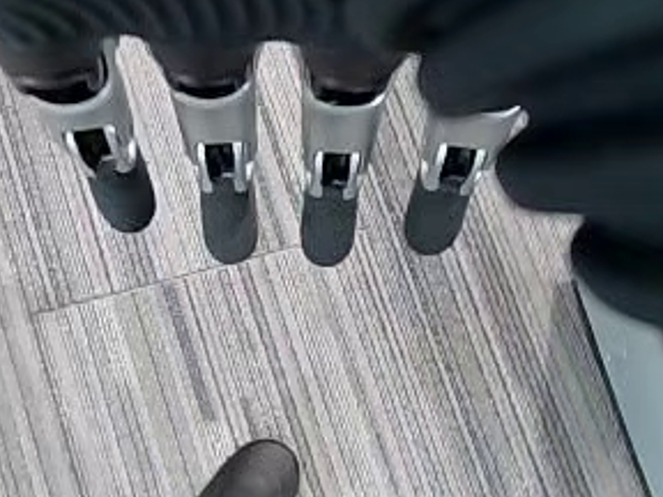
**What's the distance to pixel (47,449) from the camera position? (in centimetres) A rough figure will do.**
58 centimetres

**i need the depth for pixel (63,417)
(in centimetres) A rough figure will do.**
60 centimetres

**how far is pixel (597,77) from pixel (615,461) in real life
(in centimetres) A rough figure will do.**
68 centimetres

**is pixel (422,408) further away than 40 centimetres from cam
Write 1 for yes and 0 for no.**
1

